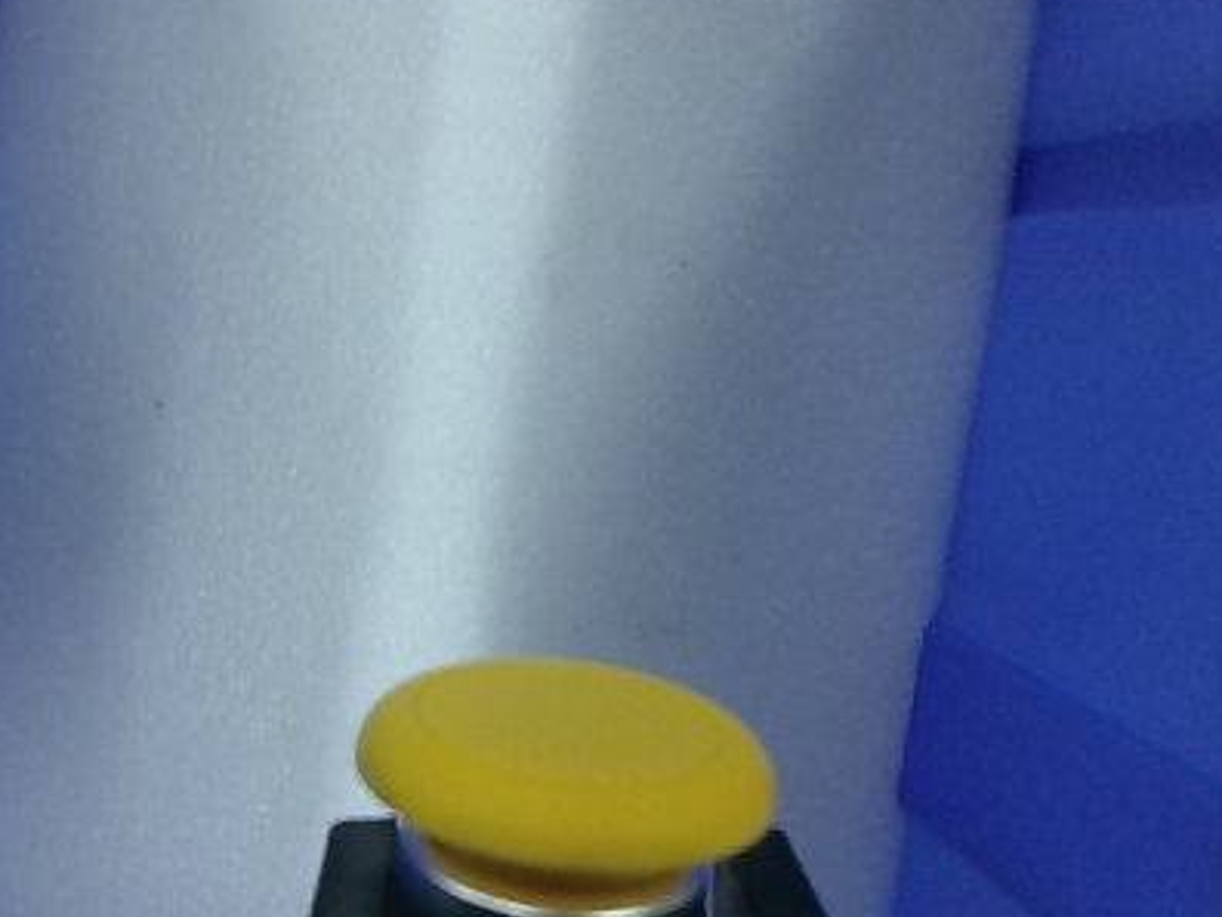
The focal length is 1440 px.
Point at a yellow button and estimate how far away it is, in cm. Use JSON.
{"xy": [572, 782], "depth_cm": 13.7}
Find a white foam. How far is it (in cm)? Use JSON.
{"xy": [489, 199], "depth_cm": 24.4}
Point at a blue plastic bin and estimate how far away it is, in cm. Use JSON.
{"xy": [1167, 801], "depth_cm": 19.0}
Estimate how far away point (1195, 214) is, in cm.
20.1
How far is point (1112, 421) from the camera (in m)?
0.214
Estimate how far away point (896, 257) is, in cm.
25.0
